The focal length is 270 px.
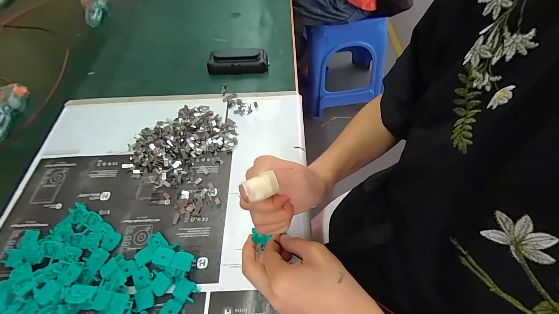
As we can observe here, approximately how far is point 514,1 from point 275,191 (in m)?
0.225

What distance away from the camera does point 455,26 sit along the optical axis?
23.0 centimetres

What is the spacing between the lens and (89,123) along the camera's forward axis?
0.477 meters

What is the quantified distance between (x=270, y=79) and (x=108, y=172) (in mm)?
299

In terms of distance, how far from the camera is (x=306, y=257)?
0.257 metres

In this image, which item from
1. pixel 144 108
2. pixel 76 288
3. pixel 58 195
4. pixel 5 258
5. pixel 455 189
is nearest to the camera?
pixel 455 189

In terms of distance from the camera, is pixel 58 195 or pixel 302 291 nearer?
pixel 302 291

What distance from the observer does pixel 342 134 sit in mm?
351

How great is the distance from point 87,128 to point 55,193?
14.6 centimetres

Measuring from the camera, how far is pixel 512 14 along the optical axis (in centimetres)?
18.7

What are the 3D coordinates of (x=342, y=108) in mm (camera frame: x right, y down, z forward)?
(310, -236, 1287)

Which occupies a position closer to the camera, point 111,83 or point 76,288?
point 76,288

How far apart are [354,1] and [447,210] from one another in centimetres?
89.4

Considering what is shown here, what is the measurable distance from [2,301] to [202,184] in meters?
0.230

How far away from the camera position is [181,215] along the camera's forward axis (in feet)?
1.124

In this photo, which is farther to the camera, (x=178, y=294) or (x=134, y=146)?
(x=134, y=146)

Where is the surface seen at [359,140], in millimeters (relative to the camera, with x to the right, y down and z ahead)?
(102, -21, 331)

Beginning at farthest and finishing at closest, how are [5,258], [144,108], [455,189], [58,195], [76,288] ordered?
1. [144,108]
2. [58,195]
3. [5,258]
4. [76,288]
5. [455,189]

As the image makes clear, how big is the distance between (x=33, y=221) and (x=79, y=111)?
0.200 meters

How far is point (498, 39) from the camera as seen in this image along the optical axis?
195 mm

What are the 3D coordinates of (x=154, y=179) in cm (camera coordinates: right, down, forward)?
(-17.4, 3.1, 37.5)

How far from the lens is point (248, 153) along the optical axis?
397 mm

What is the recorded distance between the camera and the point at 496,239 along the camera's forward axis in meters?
0.198
